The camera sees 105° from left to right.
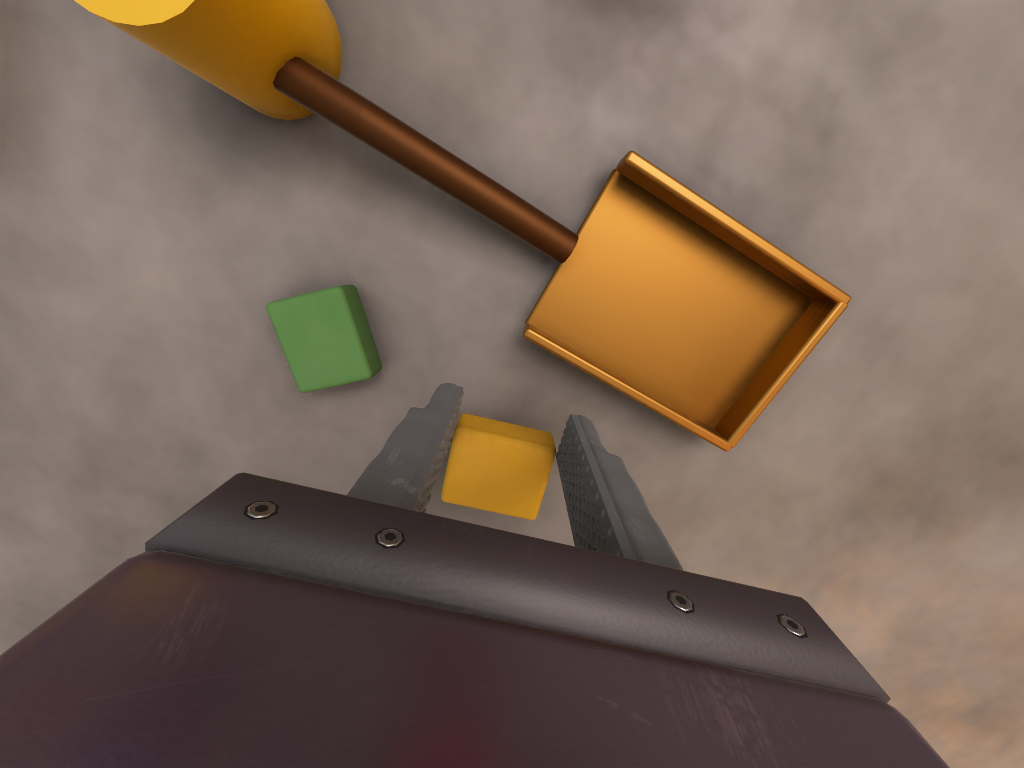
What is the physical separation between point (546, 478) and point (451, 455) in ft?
0.155

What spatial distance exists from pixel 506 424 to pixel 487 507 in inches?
1.66

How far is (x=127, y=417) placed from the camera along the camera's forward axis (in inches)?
9.50

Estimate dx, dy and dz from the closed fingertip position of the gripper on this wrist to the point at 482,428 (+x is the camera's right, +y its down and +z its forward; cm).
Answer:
(-1.4, 0.3, 0.5)

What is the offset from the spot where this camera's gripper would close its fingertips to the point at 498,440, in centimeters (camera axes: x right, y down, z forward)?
(-0.6, 0.8, 0.1)

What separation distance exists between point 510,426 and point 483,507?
4.2 centimetres

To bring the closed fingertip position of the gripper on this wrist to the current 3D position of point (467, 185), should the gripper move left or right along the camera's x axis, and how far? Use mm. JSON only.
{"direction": "left", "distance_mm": 19}

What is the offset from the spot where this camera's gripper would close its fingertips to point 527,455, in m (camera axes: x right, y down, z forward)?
(0.008, 0.016, 0.002)

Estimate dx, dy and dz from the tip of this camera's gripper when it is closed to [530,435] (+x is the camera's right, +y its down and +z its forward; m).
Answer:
(0.010, 0.007, 0.010)

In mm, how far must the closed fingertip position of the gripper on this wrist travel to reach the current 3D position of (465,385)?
58

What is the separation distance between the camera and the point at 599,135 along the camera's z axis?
19.4 centimetres

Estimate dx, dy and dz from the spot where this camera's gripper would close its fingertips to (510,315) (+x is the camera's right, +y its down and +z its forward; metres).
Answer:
(0.000, -0.057, 0.036)

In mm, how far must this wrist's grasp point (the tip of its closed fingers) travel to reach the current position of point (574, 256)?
93

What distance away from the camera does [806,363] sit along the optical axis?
0.743 ft

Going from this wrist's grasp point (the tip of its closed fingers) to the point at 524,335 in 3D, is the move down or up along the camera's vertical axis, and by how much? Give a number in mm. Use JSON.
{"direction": "up", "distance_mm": 43}

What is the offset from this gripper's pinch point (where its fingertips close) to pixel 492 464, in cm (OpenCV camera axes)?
(-0.9, 2.0, 0.4)

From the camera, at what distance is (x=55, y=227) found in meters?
0.210

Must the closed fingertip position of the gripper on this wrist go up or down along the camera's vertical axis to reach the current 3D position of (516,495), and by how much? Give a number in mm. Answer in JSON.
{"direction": "down", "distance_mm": 37}

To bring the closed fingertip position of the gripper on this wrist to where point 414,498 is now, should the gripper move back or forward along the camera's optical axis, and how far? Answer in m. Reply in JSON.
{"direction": "back", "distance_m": 0.091}

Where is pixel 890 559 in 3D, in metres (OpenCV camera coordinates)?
(0.255, 0.118, 0.265)
